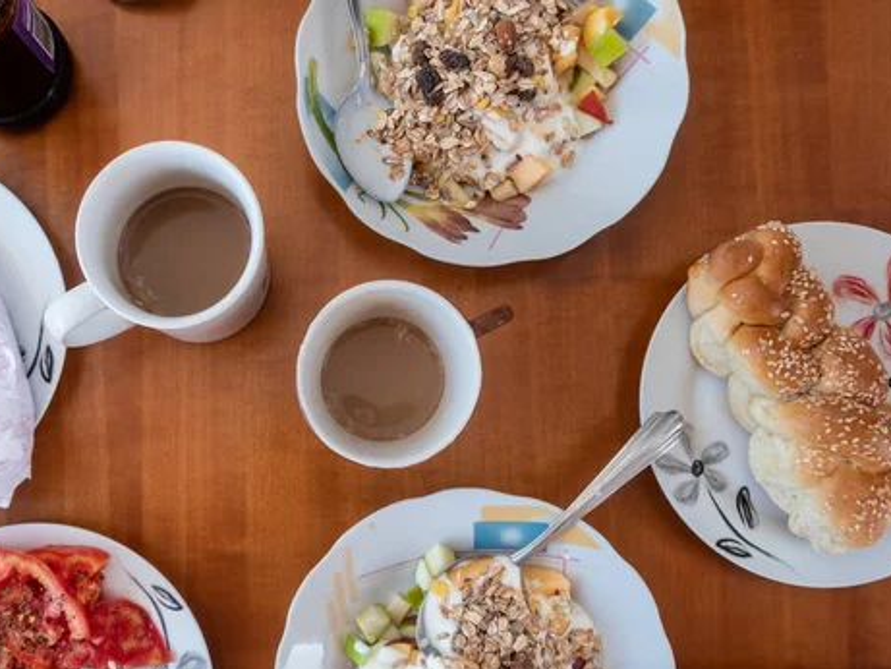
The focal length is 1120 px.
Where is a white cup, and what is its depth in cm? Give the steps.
Location: (105, 234)
Edges: (68, 345), (229, 163)
Span in the image = sqrt((229 - 68)**2 + (345 - 163)**2) = 243 px
True span ~ 10.8 cm
Depth = focal length * true span / span in the image = 1120 * 10.8 / 243 = 49.8 cm
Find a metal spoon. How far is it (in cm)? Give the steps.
Location: (592, 495)
Edges: (416, 639), (683, 418)
Span in the image = sqrt((683 - 416)**2 + (639 - 418)**2) = 347 px
True span ~ 16.1 cm
Depth = focal length * true span / span in the image = 1120 * 16.1 / 347 = 52.0 cm
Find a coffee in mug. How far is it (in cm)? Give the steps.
Location: (182, 252)
Edges: (128, 296), (238, 207)
Span in the image = sqrt((238 - 128)**2 + (296 - 207)**2) = 141 px
True span ~ 6.8 cm
Depth = focal length * true span / span in the image = 1120 * 6.8 / 141 = 54.0 cm
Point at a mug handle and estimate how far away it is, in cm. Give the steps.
Location: (82, 318)
Edges: (45, 312), (132, 325)
Span in the image = sqrt((132 - 45)**2 + (325 - 312)**2) = 88 px
True span ~ 3.9 cm
Depth = focal length * true span / span in the image = 1120 * 3.9 / 88 = 49.6 cm
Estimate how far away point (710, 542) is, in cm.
54.5
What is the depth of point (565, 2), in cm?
54.6
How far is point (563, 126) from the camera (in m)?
0.535
